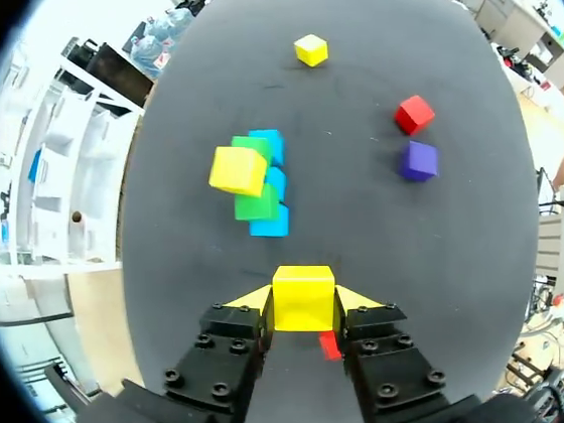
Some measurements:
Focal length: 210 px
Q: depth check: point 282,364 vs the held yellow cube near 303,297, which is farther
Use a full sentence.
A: Of the two, point 282,364 and the held yellow cube near 303,297, the farther is point 282,364.
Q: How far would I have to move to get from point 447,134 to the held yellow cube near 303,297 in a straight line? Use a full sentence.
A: Measured in 3D, the distance from point 447,134 to the held yellow cube near 303,297 is 0.251 m.
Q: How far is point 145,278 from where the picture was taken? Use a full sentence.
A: From the lens, point 145,278 is about 0.267 m away.
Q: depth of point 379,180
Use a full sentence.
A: In camera coordinates, point 379,180 has a depth of 0.205 m.
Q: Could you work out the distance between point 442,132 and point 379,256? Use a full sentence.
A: Taking depth into account, point 442,132 and point 379,256 are 0.172 m apart.
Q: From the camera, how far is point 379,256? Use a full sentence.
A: Measured from the camera, point 379,256 is 0.198 m away.
